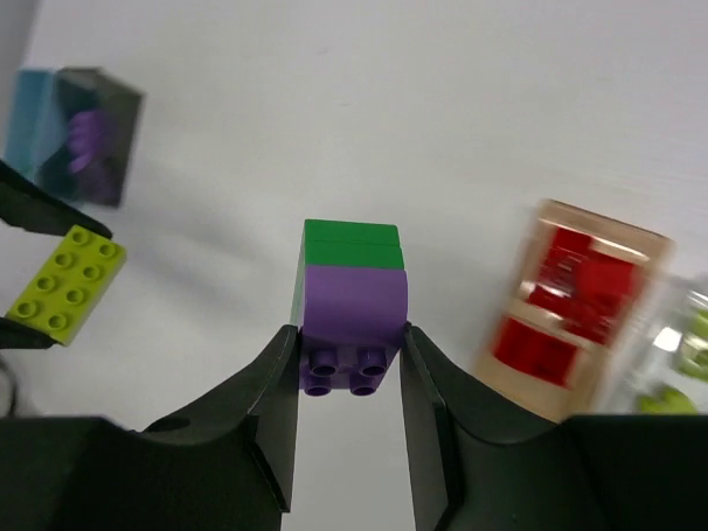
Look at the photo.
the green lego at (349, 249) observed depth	14.6 cm
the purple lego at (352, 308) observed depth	13.8 cm
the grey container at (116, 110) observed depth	56.4 cm
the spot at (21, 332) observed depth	24.2 cm
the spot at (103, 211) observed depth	60.7 cm
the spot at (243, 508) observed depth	6.6 cm
